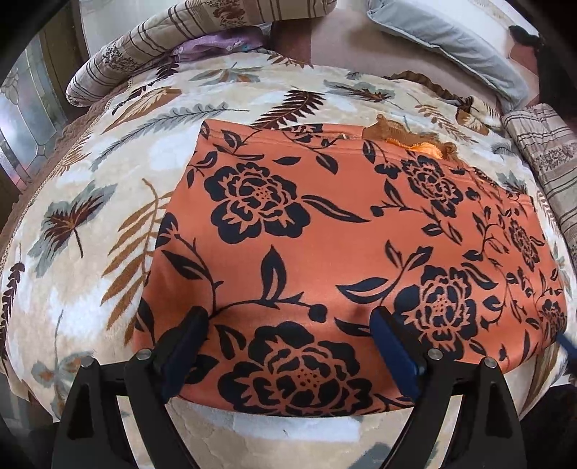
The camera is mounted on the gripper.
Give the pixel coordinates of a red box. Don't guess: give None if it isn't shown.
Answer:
None
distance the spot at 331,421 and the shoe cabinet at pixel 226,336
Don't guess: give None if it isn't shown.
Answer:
None
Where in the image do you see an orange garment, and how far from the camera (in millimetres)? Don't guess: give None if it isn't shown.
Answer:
325,245, 137 millimetres
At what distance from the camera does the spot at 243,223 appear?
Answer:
141 millimetres
